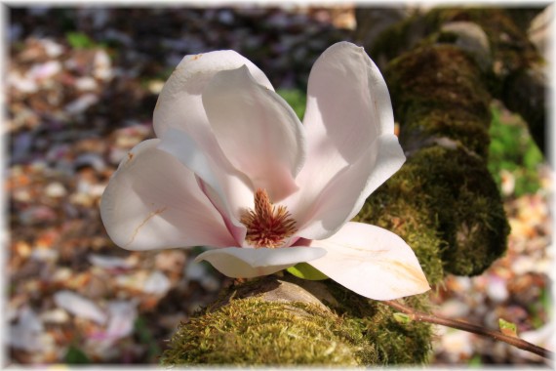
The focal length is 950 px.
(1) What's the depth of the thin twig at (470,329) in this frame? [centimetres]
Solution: It's roughly 42.5 cm from the lens.
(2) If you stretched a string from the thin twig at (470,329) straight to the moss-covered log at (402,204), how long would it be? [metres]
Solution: Around 0.081 m, point to point.
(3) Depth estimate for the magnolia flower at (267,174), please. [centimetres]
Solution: I'd estimate 44.1 cm.
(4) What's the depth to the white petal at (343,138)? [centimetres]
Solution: Estimated at 43.4 cm.
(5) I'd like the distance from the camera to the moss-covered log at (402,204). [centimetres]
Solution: 48.0 cm from the camera.
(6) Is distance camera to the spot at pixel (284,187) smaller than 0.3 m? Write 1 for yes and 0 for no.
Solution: 0
